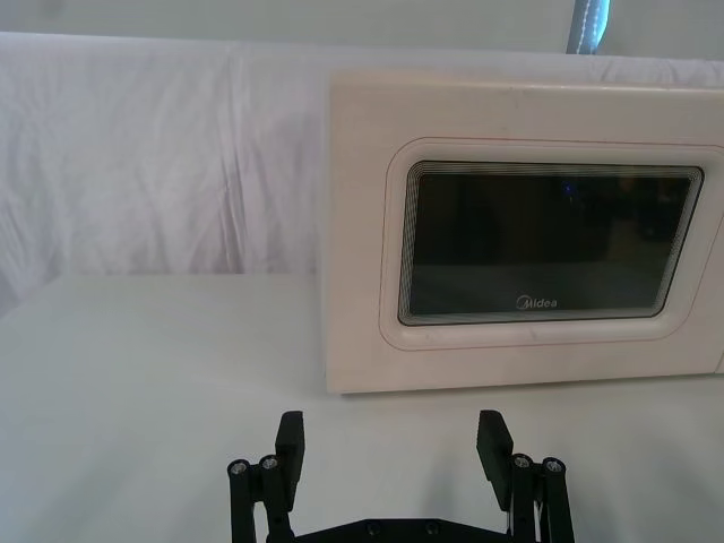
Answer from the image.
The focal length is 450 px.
Determine whether pixel x=188, y=151 is located at a distance greater than 49 cm from the camera. Return a boolean. True
what is distance between pixel x=188, y=151 and pixel x=166, y=53
Measure in centimeters. Digits only. 13
If I drew a straight line from pixel x=444, y=493 to pixel x=84, y=145, how long would it be, in centimeters? Digits only. 63
